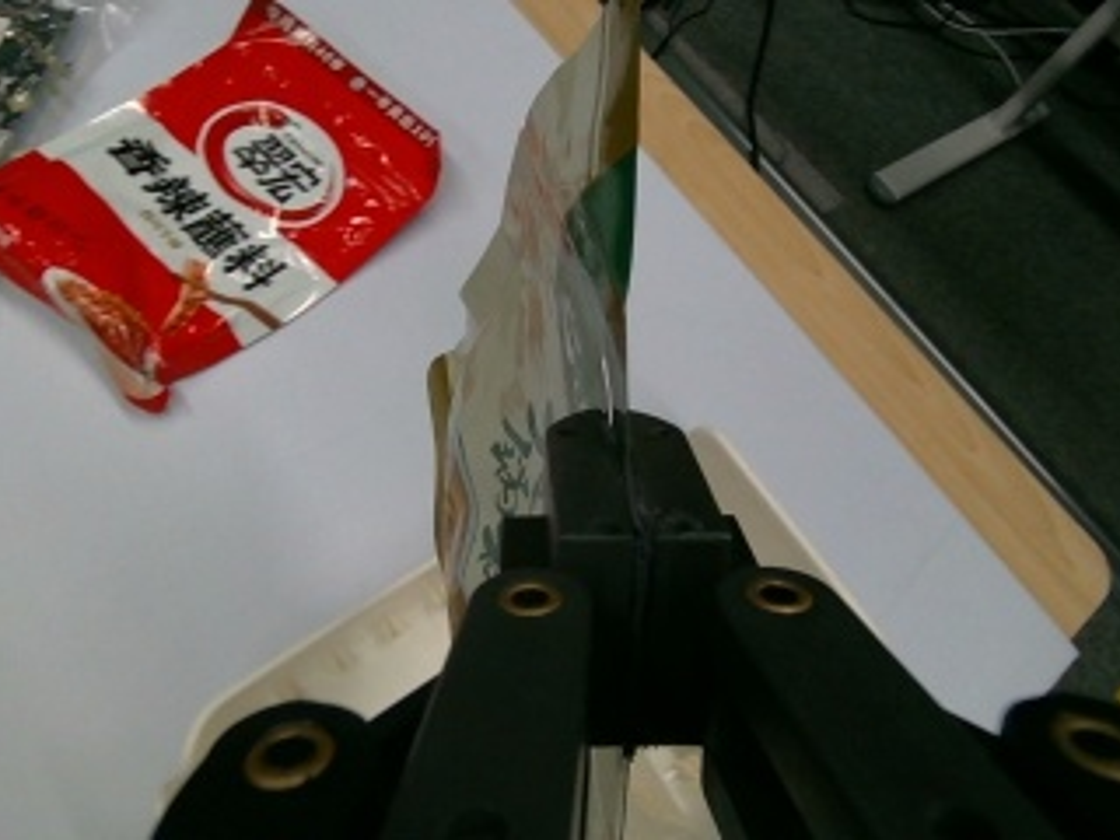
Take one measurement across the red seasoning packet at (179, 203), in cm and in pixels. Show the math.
True size ≈ 20.6 cm
Edges: (39, 299), (366, 76)
Size in pixels = √((366 - 39)² + (299 - 76)²) = 396 px
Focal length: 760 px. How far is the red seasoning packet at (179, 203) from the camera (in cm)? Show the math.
Depth = focal length · true size / size in pixels = 760 · 20.6 / 396 = 39.5 cm
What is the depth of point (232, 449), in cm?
35.5
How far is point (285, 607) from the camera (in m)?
0.33
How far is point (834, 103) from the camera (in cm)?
149.1
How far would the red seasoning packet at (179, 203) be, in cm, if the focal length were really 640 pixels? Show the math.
Depth = focal length · true size / size in pixels = 640 · 20.6 / 396 = 33.3 cm
